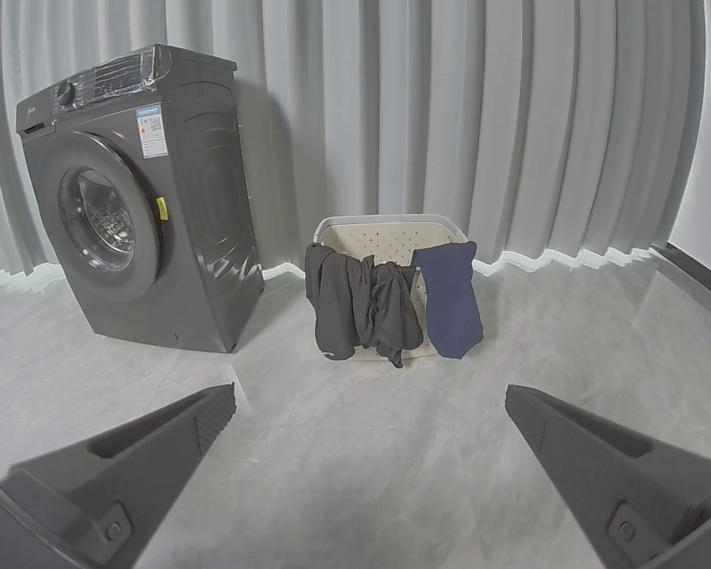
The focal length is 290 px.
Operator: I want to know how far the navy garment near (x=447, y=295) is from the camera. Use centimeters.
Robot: 63.3 cm
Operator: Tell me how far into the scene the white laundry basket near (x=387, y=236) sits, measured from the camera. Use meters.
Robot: 0.881 m
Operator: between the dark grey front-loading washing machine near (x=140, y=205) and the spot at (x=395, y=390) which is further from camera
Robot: the spot at (x=395, y=390)
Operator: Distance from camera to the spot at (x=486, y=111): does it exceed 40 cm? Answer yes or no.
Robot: yes
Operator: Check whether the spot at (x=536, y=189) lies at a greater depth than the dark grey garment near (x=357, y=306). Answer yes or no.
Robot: yes
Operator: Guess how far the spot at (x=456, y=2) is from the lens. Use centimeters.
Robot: 68.7 cm
